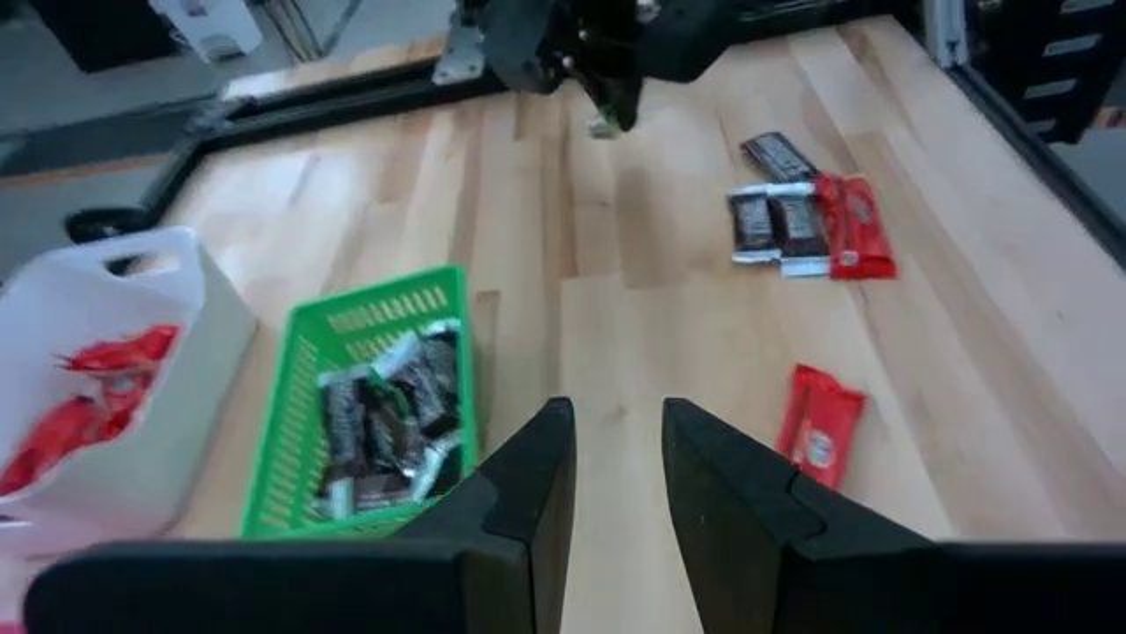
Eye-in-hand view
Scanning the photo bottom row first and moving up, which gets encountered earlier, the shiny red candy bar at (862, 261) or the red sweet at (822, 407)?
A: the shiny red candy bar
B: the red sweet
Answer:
B
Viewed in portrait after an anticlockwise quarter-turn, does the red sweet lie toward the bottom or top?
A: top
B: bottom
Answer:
A
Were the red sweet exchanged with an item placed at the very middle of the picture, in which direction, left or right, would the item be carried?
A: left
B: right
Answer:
B
